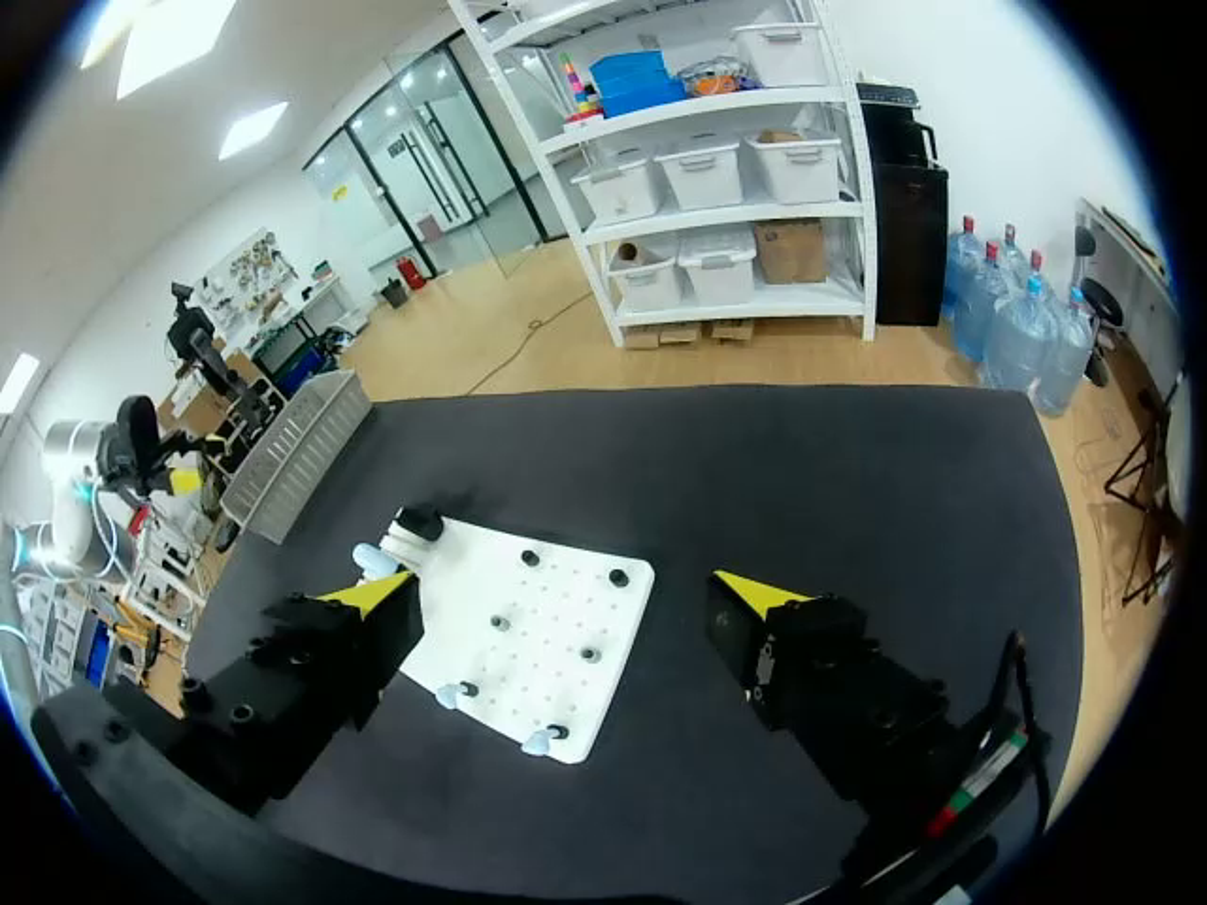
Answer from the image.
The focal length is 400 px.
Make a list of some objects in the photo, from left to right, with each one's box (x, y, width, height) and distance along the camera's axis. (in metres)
1. gray plastic basket: [221, 371, 151, 174]; 0.479 m
2. white pegboard: [402, 518, 252, 246]; 0.273 m
3. white storage bin: [571, 149, 91, 73]; 1.237 m
4. white metal shelf: [583, 189, 281, 56]; 1.086 m
5. white storage bin: [607, 251, 78, 60]; 1.527 m
6. white metal shelf: [617, 272, 247, 56]; 1.282 m
7. brown cardboard box: [624, 326, 36, 25]; 1.762 m
8. white storage bin: [654, 134, 89, 77]; 1.078 m
9. brown cardboard box: [660, 322, 42, 23]; 1.645 m
10. white storage bin: [679, 226, 77, 81]; 1.331 m
11. brown cardboard box: [711, 319, 43, 24]; 1.512 m
12. white storage bin: [747, 132, 94, 72]; 0.887 m
13. brown cardboard box: [754, 219, 74, 66]; 1.304 m

